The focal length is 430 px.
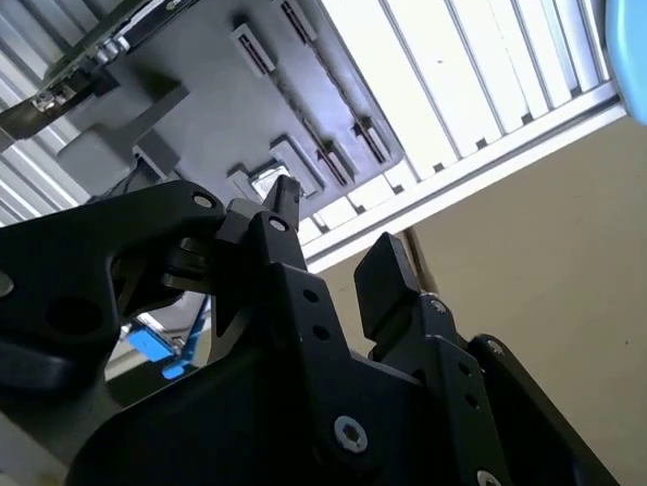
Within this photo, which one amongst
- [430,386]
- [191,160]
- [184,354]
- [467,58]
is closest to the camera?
[430,386]

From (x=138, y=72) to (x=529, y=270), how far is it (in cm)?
125.1

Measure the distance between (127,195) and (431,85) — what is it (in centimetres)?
29.5

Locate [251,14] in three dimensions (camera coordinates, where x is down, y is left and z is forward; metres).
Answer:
(-0.162, 0.051, 0.301)

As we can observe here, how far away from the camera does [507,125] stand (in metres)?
0.353

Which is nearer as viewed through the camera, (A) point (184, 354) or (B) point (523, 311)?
(A) point (184, 354)

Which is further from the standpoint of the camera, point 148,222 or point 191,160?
point 191,160

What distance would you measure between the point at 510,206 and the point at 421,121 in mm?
962

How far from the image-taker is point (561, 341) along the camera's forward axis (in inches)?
53.22

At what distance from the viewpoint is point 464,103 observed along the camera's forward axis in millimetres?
344

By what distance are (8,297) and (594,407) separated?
5.518ft

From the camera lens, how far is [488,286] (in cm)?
131.7

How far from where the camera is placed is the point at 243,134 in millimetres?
349

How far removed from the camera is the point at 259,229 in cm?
11.0

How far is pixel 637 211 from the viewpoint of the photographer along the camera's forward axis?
119.9 centimetres

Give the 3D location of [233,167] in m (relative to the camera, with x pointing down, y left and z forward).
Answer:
(-0.064, 0.077, 0.366)

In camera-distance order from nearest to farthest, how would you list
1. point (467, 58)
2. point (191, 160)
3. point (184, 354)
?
point (184, 354)
point (467, 58)
point (191, 160)

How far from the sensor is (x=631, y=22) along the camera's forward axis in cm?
28.1

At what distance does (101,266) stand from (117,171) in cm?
16.6

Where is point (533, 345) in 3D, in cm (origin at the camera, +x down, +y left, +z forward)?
(32.7, -67.1, 137.6)

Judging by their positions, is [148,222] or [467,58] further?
[467,58]

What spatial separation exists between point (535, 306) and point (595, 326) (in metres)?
0.169

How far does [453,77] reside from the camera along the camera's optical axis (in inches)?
13.10
